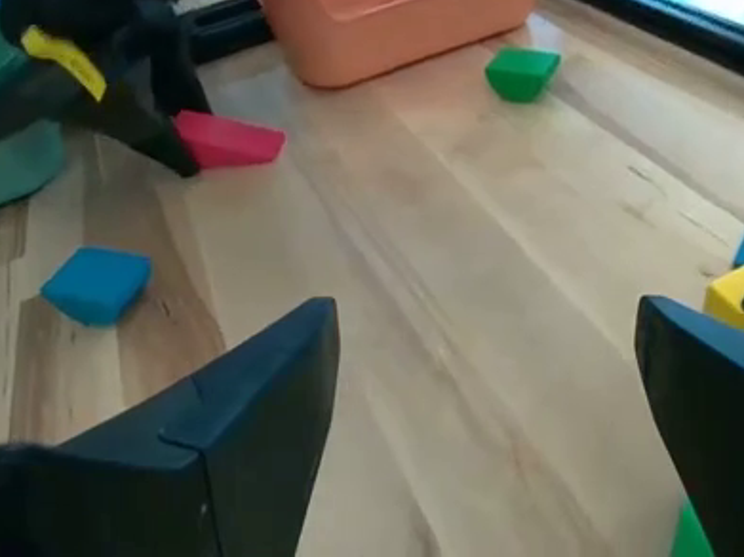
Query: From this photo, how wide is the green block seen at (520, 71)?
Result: 3.8 centimeters
